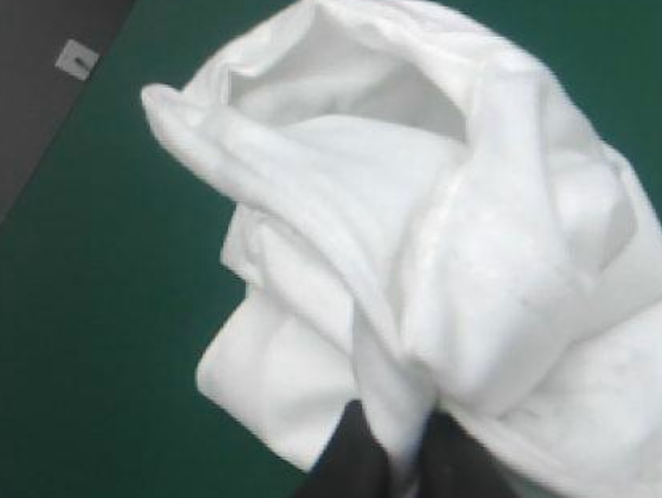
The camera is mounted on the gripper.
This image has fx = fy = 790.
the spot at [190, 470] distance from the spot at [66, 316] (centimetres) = 21.7
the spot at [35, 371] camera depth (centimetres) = 64.0
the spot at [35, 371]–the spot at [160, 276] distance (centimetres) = 14.9
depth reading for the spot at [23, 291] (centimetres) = 70.2
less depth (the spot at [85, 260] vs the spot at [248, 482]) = spot at [248, 482]
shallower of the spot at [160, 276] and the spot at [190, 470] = spot at [190, 470]
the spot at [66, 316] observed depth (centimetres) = 63.9
